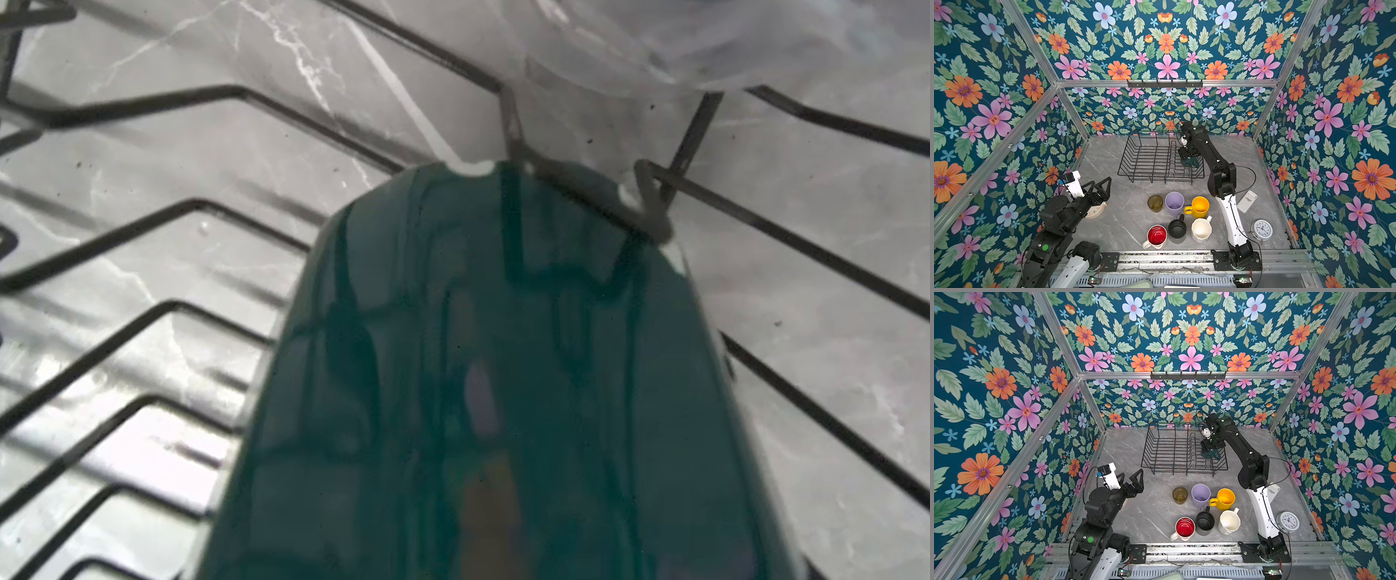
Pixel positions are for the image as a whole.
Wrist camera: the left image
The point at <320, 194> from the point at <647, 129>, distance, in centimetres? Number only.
8.5
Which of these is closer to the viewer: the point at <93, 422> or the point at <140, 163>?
point at <140, 163>
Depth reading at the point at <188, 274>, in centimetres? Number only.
17.2
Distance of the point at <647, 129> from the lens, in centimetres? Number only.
15.8
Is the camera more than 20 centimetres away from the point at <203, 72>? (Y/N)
N
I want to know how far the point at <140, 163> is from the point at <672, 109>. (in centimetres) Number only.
13.5
